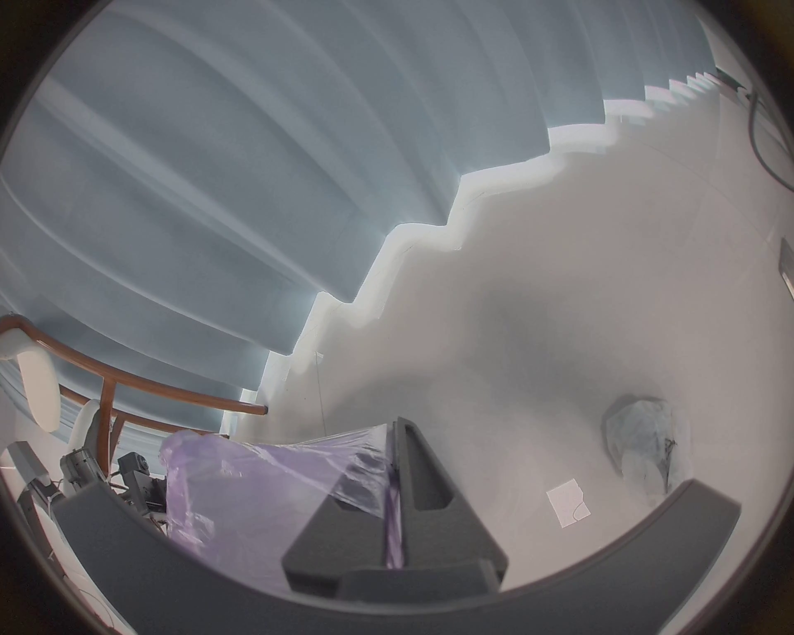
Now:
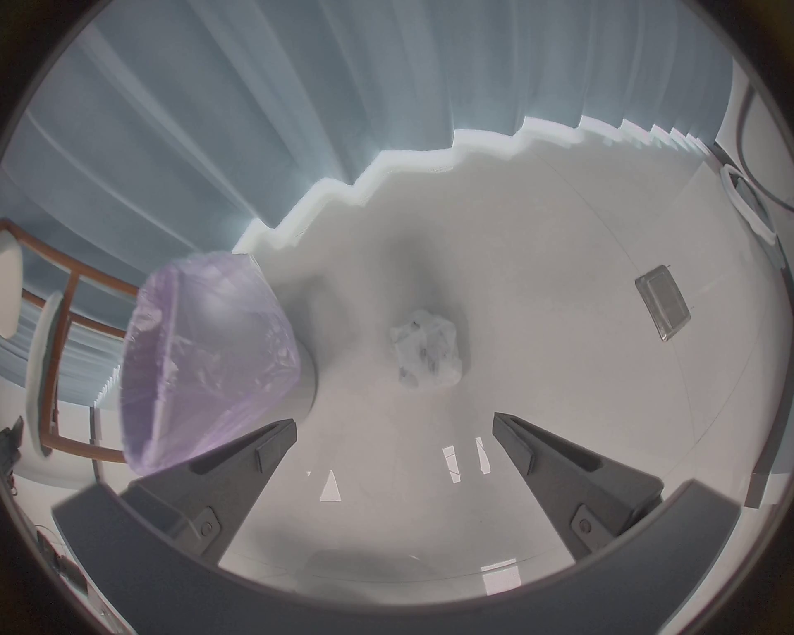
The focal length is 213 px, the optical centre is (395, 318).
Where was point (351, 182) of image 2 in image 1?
[443, 222]
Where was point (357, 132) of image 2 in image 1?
[436, 153]
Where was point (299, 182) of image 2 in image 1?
[370, 236]
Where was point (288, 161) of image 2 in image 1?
[351, 210]
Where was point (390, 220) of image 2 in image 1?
[523, 263]
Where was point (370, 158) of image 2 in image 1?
[456, 187]
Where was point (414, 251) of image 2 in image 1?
[583, 303]
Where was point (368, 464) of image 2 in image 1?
out of view
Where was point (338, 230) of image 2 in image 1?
[446, 290]
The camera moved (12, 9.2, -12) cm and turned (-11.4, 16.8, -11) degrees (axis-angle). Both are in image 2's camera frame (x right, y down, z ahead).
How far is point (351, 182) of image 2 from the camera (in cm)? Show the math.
Same point in image 1: (443, 222)
Lens distortion: too large to triangulate
Estimated depth: about 43.0 cm
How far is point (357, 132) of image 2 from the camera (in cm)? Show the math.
Same point in image 1: (436, 153)
Lens distortion: too large to triangulate
Estimated depth: about 36.1 cm
